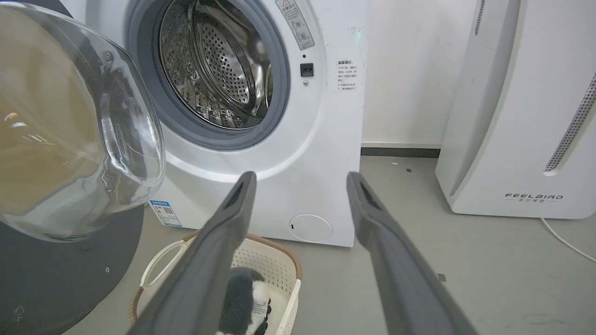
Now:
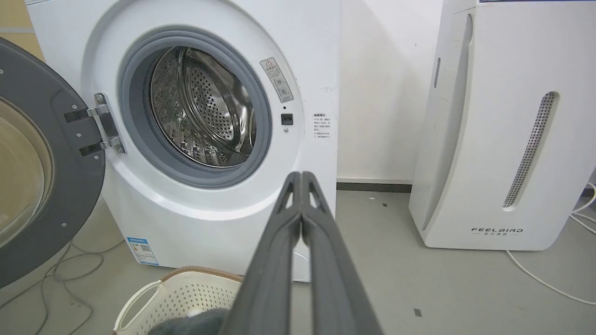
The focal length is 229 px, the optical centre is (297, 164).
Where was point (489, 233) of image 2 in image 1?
[524, 200]
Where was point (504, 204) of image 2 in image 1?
[546, 168]
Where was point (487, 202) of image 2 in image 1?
[527, 166]
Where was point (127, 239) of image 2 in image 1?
[150, 202]
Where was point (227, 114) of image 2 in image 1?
[242, 76]
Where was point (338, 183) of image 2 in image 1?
[362, 147]
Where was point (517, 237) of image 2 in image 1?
[555, 204]
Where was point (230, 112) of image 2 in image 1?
[245, 73]
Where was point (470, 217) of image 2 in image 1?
[505, 183]
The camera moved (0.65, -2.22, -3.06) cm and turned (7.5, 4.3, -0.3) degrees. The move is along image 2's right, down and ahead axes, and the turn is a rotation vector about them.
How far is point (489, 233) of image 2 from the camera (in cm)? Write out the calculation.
In image 1: (524, 200)
Lens distortion: too large to triangulate
Estimated depth ≈ 65.8 cm
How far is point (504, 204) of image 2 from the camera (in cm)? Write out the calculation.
In image 1: (546, 168)
Lens distortion: too large to triangulate
Estimated depth ≈ 60.1 cm
